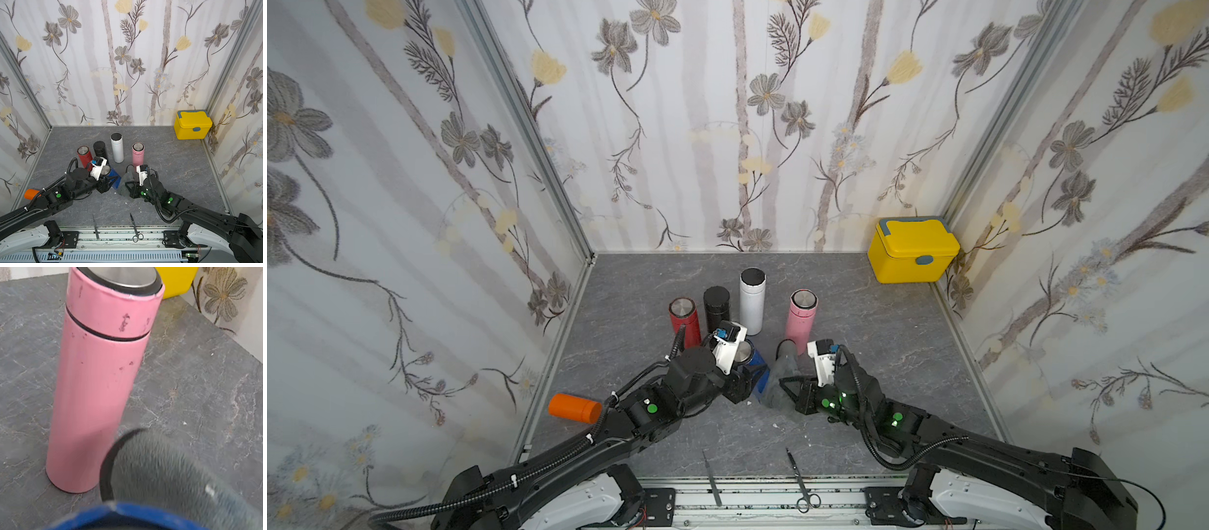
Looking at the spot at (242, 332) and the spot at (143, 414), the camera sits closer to the spot at (143, 414).
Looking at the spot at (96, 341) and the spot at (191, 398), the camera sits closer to the spot at (96, 341).
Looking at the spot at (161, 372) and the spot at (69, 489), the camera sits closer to the spot at (69, 489).
